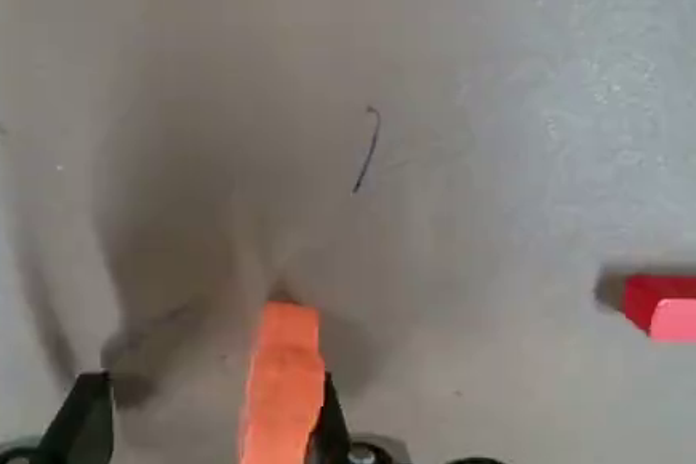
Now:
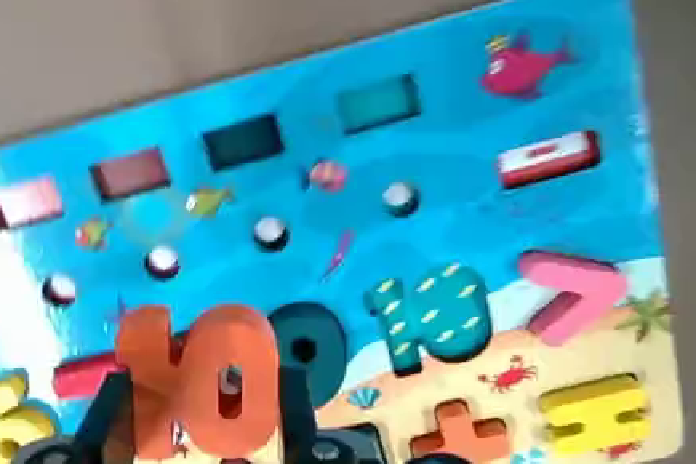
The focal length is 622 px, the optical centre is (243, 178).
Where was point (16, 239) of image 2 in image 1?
out of view
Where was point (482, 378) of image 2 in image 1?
out of view
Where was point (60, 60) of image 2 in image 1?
out of view
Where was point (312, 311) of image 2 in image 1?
out of view
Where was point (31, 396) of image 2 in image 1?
out of view
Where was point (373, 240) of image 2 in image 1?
out of view
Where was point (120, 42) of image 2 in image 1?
out of view
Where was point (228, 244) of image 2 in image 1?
out of view
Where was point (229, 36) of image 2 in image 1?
out of view
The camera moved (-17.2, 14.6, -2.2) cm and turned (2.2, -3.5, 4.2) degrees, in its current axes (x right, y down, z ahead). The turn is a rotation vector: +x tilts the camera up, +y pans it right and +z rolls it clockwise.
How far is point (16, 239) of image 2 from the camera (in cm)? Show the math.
Match in image 1: out of view, so can't triangulate
Depth by eye ≈ 21.3 cm
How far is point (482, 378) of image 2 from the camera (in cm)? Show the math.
Match in image 1: out of view, so can't triangulate
Depth by eye ≈ 22.2 cm
